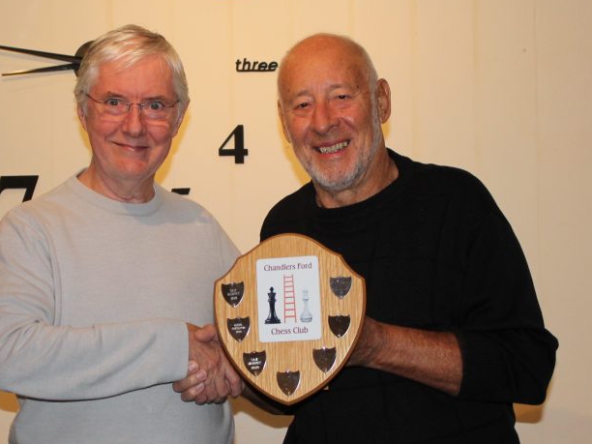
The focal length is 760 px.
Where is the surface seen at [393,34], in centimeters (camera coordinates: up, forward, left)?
(65, 269, -34)

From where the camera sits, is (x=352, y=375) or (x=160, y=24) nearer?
(x=352, y=375)

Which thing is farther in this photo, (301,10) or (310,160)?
(301,10)

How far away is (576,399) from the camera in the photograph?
265cm

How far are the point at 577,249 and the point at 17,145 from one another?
6.51 feet

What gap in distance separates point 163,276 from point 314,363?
393 mm

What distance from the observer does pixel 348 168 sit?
1719 mm

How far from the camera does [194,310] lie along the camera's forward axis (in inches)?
66.0

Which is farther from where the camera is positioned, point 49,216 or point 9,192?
point 9,192

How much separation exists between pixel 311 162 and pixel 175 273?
0.40 metres

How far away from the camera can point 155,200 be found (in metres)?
1.76

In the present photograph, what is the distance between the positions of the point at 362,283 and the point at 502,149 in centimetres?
138

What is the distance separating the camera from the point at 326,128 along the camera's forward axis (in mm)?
1725

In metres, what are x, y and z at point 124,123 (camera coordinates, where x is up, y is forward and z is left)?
(0.22, 1.65, 0.38)

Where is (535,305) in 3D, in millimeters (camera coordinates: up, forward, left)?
(-177, 1630, -505)

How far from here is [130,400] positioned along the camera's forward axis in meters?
1.54

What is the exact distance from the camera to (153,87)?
1661mm

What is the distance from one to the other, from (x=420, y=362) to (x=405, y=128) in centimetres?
132

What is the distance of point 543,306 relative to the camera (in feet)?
8.77

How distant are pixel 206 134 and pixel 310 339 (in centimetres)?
132

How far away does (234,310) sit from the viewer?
156 cm
